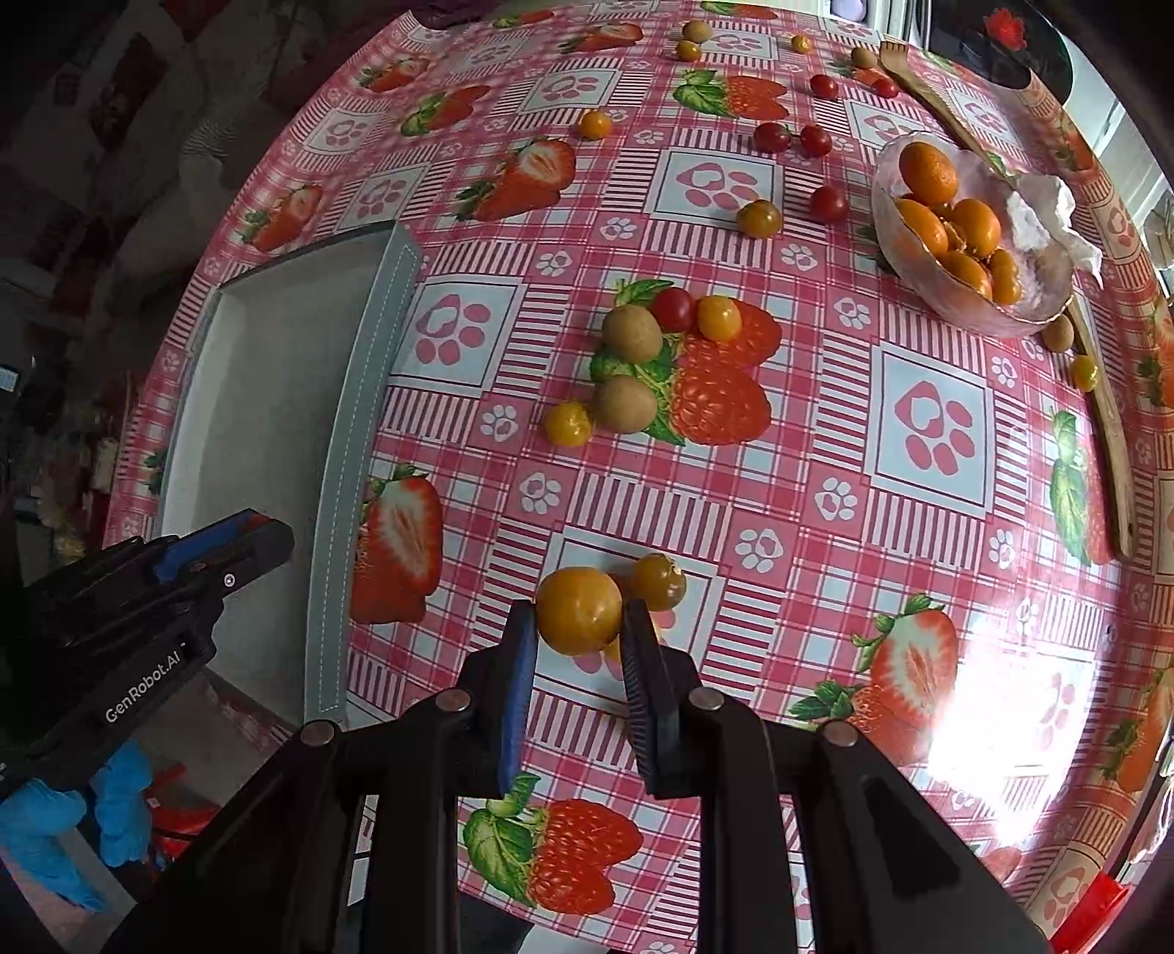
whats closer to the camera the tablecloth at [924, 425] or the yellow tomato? The yellow tomato
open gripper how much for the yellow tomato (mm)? 22 mm
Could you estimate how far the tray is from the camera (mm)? 217 mm
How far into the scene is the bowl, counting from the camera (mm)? 142 mm
